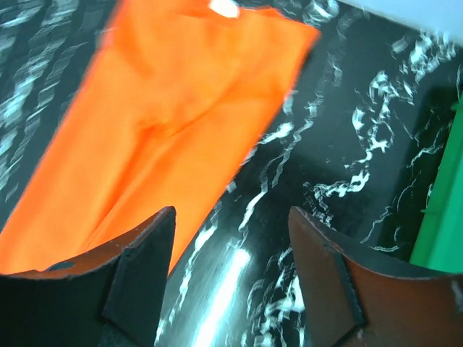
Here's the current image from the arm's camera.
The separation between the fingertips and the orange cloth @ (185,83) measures 0.242 m.
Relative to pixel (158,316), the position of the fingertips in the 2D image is higher.
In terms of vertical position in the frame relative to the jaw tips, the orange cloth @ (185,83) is further up.
